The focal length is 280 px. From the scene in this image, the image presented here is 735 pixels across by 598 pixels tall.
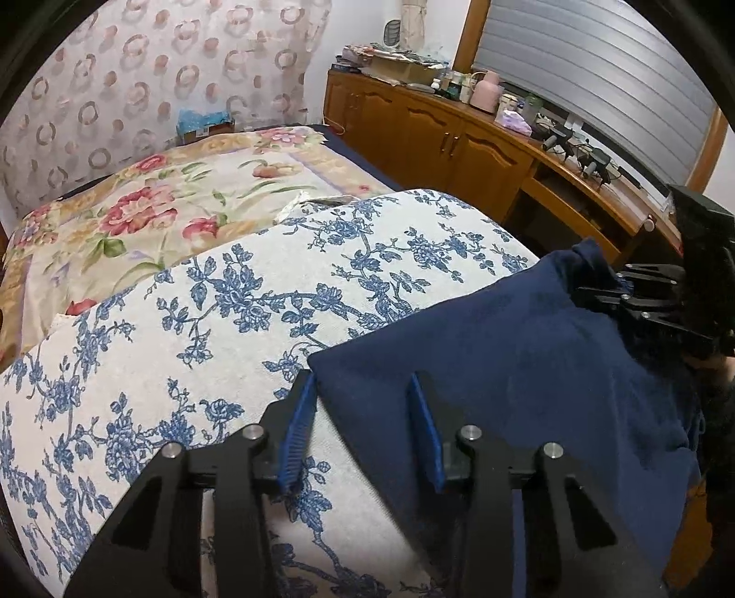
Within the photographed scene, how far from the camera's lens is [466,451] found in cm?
7.0

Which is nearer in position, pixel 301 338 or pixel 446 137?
pixel 301 338

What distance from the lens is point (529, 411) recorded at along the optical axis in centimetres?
12.5

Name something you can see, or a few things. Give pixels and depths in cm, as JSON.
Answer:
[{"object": "navy garment", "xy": [528, 350], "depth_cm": 14.8}, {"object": "bed", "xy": [193, 322], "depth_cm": 13.6}]

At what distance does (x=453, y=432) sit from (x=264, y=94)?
1952 mm

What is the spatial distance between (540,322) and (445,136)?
124.3cm

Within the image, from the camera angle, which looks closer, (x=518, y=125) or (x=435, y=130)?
(x=518, y=125)

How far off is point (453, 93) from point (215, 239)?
1.462m

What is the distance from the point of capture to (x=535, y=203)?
1.105 metres

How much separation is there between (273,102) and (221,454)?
6.434 ft

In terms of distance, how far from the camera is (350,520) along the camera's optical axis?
94mm

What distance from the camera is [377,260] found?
0.625 feet

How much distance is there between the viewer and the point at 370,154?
61.03 inches

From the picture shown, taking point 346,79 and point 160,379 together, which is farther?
point 346,79

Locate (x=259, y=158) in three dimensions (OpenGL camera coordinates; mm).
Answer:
(-370, 511, -846)

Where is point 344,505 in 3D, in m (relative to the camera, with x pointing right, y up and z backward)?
(-0.009, -0.085, -0.098)

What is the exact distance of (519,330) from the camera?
15.5cm

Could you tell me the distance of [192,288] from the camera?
0.149 m
